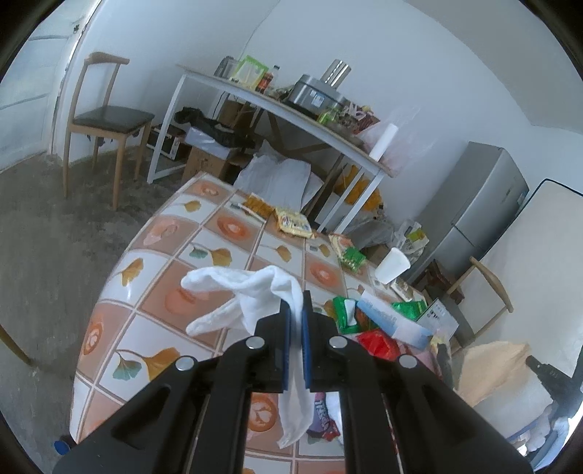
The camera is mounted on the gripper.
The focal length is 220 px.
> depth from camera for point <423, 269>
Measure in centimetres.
165.0cm
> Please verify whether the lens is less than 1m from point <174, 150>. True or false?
False
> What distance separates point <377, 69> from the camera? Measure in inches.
60.7in
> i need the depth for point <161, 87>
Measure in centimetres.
115.7cm
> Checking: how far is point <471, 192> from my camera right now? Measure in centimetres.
138.6cm
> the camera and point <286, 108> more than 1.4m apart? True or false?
False
